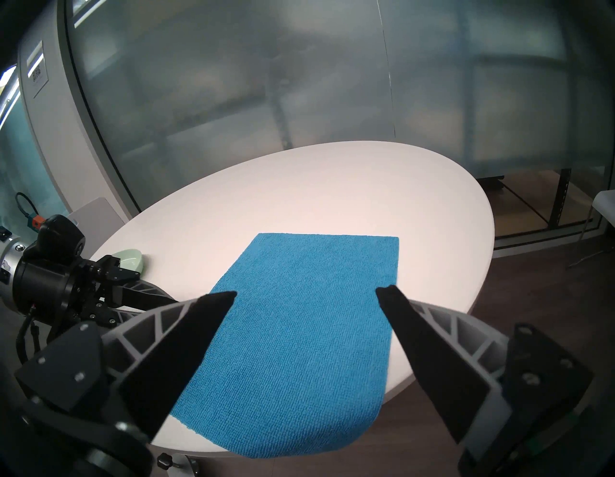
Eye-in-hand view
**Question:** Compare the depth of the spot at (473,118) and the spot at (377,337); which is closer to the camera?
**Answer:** The spot at (377,337), I think.

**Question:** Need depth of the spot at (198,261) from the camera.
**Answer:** Maybe 38.4 cm.

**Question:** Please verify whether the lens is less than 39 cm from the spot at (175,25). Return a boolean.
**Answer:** False

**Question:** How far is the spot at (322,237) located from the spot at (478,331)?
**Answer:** approx 29.2 cm

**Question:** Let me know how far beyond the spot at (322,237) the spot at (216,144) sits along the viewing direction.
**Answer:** That's about 65.2 cm.

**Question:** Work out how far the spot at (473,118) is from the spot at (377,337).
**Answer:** It comes to 99.5 cm.

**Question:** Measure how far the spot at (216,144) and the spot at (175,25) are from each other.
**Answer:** That's roughly 50.8 cm.

